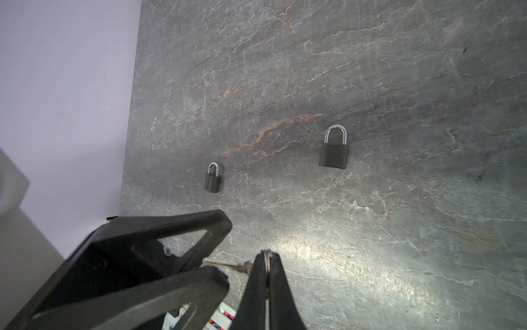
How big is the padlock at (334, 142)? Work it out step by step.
Actual size: about 5.2 cm
Edge pixels: (332, 166), (337, 124)
Size in the image = sqrt((337 - 332)^2 + (166 - 124)^2) = 42 px
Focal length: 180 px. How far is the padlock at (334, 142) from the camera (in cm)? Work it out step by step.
Depth = focal length * actual size / size in the image = 180 * 5.2 / 42 = 22.3 cm
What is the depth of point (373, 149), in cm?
21.4
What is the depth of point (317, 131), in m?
0.250
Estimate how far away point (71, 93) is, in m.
0.502
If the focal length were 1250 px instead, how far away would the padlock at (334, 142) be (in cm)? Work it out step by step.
Depth = focal length * actual size / size in the image = 1250 * 5.2 / 42 = 154.8 cm
